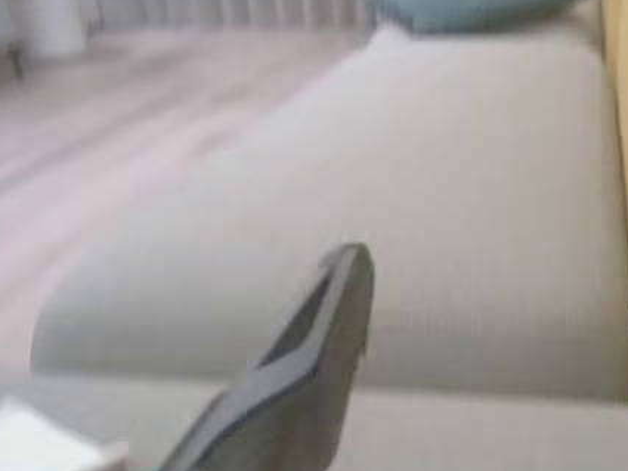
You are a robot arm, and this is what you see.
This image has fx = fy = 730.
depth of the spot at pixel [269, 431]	0.08 m.
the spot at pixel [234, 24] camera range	4.11 m.
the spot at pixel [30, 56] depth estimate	3.59 m.
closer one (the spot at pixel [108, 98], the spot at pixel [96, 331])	The spot at pixel [96, 331].
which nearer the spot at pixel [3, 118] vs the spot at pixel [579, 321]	The spot at pixel [579, 321].
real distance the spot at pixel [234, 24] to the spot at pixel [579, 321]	3.77 m.
